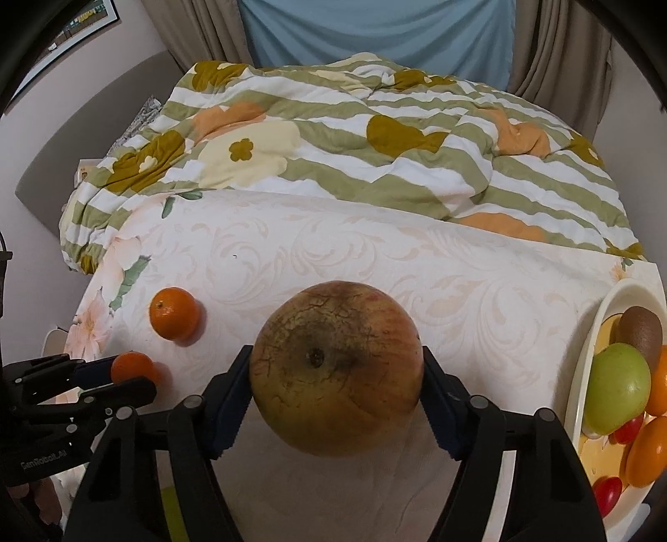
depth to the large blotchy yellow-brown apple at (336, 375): 7.6cm
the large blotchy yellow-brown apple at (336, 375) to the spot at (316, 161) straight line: 51.6cm
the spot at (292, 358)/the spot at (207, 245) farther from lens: The spot at (207, 245)
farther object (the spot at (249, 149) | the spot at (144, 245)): The spot at (249, 149)
